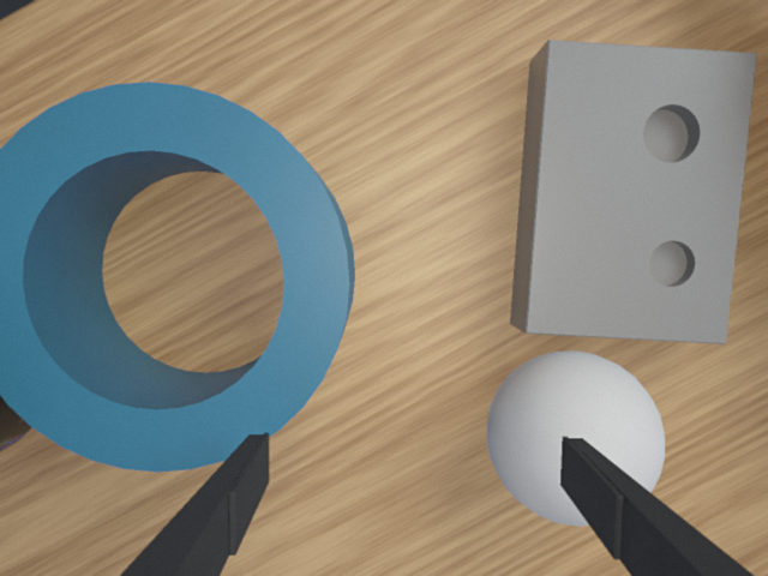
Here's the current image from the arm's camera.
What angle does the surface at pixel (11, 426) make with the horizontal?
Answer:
90 degrees
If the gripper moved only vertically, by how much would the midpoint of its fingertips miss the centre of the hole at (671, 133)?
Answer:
0.13 m
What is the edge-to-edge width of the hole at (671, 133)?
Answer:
0.02 m
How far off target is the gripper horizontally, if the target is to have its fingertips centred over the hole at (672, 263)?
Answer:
0.10 m
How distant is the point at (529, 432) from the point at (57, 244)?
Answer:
0.16 m
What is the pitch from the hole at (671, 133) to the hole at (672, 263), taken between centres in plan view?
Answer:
0.04 m
